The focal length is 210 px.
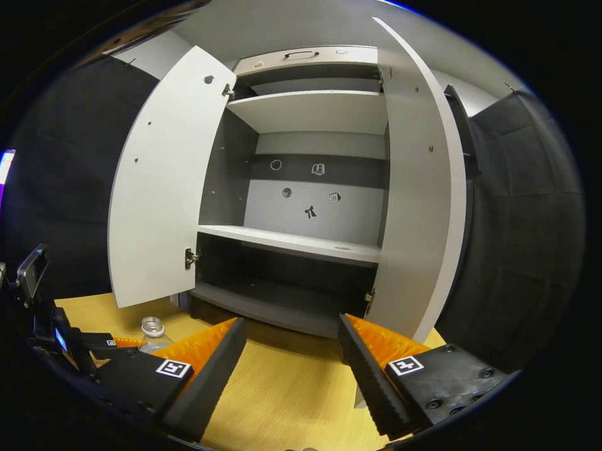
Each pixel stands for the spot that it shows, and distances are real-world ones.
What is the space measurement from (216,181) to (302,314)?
1.658 feet

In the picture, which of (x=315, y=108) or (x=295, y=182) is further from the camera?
(x=295, y=182)

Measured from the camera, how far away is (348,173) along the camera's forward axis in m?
0.646

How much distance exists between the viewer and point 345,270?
0.673m

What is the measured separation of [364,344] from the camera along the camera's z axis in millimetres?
94

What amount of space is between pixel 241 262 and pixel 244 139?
1.723 ft

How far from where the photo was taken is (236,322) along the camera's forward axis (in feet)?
0.424

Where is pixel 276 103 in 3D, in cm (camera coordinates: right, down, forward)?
(-6.4, -41.1, 48.9)

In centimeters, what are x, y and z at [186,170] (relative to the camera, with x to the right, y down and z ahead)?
(-27.6, -15.5, 41.5)

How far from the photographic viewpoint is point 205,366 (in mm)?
68

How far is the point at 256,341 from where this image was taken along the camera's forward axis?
1.551 ft

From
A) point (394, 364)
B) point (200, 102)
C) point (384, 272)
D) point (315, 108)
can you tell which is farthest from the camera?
point (315, 108)

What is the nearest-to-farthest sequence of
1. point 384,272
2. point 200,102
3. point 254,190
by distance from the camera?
point 384,272, point 200,102, point 254,190

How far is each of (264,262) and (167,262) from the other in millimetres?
393

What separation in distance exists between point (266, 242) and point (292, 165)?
383 mm

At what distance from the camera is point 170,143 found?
0.344 metres

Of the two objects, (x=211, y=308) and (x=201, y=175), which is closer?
(x=201, y=175)

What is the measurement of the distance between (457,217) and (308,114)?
1.919 feet

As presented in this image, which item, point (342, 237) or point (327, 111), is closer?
point (327, 111)

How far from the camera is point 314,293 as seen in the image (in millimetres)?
667

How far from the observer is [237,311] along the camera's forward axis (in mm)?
480

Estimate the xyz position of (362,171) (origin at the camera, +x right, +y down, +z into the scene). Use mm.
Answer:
(209, -205, 635)

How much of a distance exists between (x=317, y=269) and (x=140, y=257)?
559 mm
